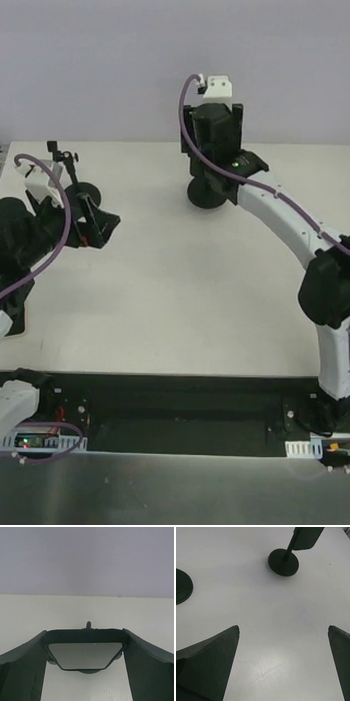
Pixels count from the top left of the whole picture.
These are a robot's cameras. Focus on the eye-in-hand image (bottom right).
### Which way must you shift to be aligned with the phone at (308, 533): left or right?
That's right.

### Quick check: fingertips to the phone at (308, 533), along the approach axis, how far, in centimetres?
28.3 centimetres forward.

